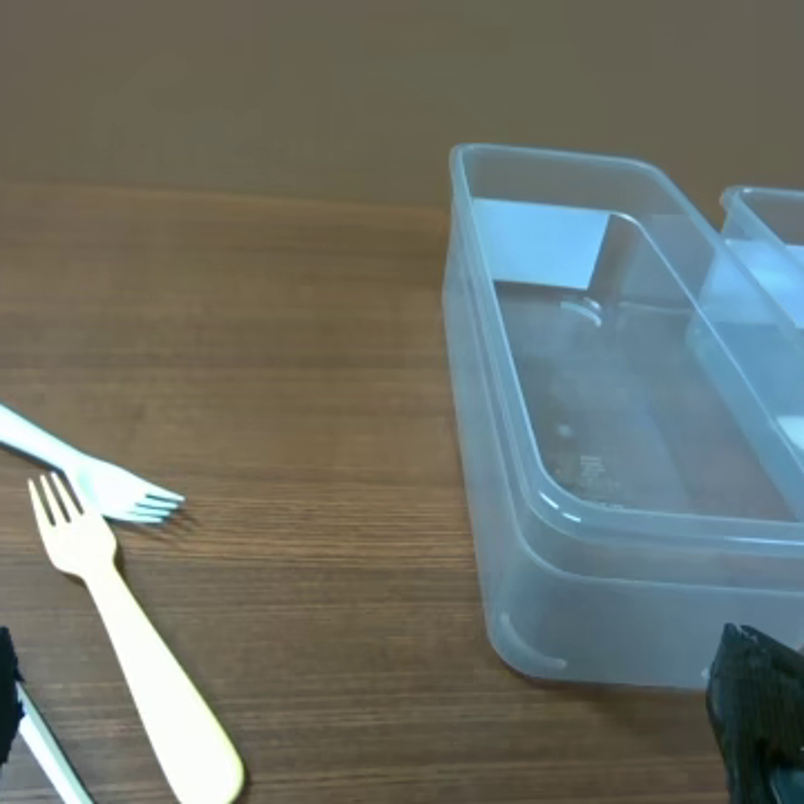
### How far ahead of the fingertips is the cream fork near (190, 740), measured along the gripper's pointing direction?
Around 0.095 m forward.

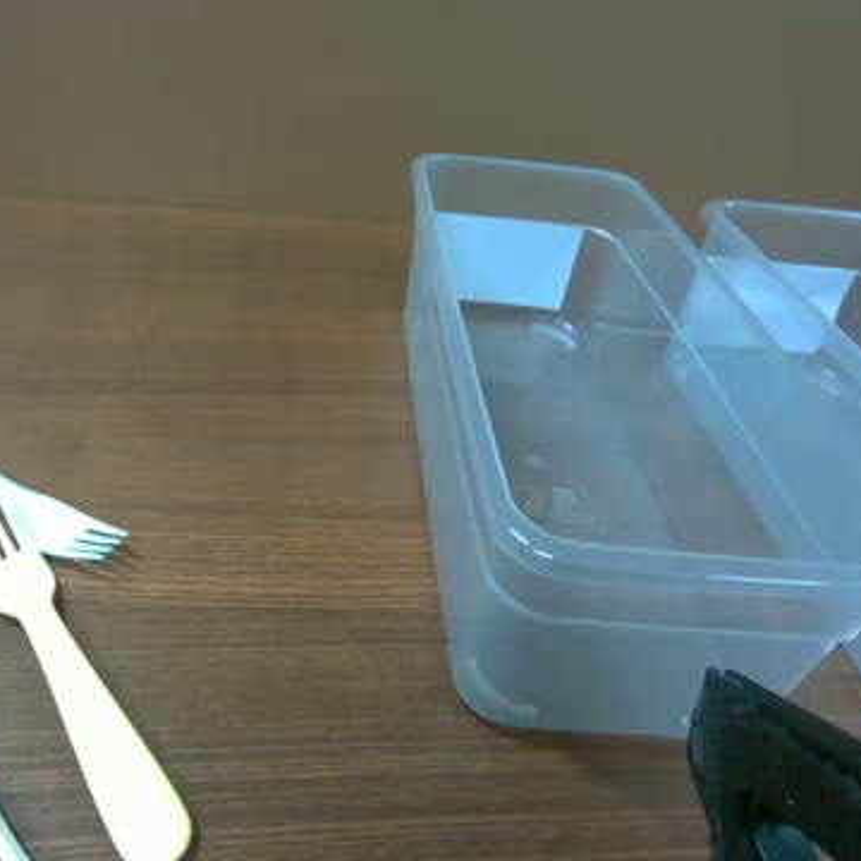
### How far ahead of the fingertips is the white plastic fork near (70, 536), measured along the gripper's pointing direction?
Around 0.197 m forward.

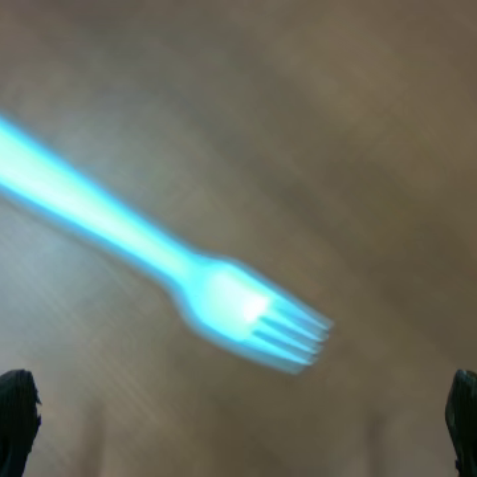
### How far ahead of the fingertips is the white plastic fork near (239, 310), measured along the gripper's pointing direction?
Around 0.070 m forward.

